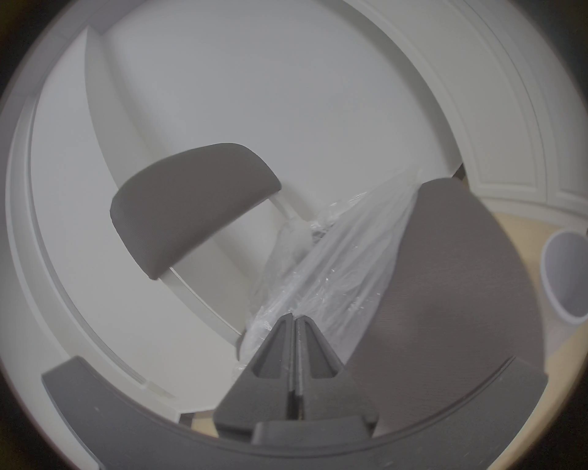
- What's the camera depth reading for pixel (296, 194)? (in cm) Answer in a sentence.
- I'd estimate 57.3 centimetres.
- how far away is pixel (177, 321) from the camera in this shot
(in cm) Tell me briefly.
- Close to 32.8 centimetres.
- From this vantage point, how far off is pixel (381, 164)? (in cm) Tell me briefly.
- Estimated at 60.0 centimetres.
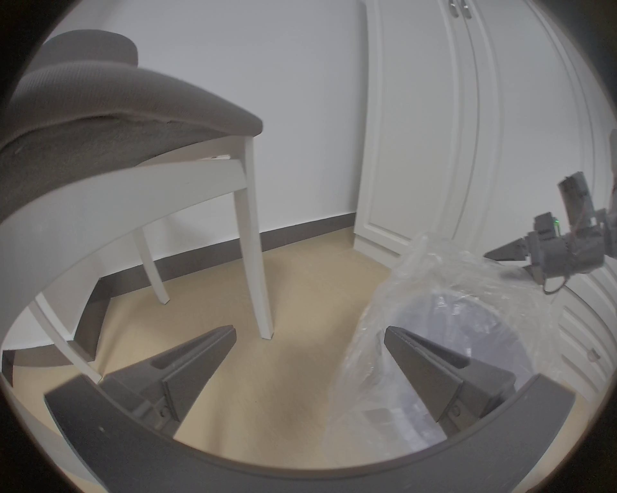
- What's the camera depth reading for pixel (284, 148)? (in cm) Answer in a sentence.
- I'd estimate 60.3 centimetres.
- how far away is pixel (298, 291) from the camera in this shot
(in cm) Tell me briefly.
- Close to 52.7 centimetres.
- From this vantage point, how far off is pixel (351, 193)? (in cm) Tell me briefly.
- Estimated at 94.5 centimetres.
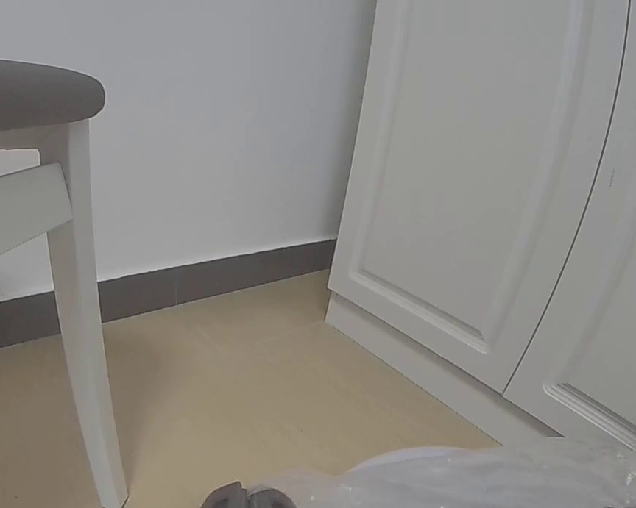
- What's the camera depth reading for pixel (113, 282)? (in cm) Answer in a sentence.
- I'd estimate 65.9 centimetres.
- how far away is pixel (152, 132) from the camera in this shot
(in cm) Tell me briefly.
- Close to 62.2 centimetres.
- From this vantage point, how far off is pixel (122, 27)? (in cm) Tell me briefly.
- Estimated at 51.7 centimetres.
